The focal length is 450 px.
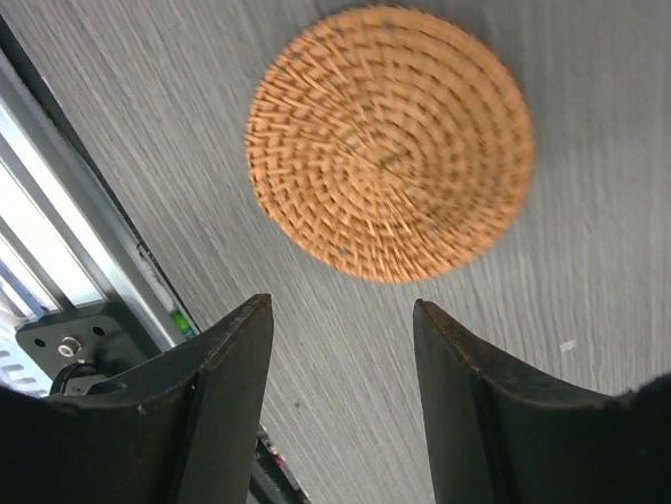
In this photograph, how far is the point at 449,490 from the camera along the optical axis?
0.091 meters

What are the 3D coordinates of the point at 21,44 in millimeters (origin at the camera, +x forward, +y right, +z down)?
(161, -111, -74)

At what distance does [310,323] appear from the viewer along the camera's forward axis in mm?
210

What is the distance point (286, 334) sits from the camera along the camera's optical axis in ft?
0.713

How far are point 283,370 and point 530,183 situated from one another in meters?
0.148

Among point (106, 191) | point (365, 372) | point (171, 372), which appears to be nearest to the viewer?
point (171, 372)

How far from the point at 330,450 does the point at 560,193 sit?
19.2 centimetres

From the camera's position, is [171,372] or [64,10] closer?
[171,372]

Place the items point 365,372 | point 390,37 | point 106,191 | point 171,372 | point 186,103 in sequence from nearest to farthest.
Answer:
point 171,372 < point 390,37 < point 186,103 < point 106,191 < point 365,372

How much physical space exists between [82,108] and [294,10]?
90mm

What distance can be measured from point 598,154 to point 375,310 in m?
0.106

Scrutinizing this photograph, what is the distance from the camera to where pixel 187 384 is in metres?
0.076

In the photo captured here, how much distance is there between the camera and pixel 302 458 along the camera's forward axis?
0.272m

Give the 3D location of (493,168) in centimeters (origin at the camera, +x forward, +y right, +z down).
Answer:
(14.9, 5.3, -2.8)

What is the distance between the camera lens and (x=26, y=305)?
23.2 cm

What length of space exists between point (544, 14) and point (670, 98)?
48mm

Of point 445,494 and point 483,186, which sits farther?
point 483,186

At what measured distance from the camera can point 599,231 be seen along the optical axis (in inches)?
6.39

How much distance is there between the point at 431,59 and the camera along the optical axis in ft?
0.448

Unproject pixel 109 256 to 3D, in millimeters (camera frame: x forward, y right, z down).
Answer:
(209, -104, 2)

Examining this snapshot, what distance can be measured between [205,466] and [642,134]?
15.7 cm

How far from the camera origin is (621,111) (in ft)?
0.458

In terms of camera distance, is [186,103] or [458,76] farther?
[186,103]
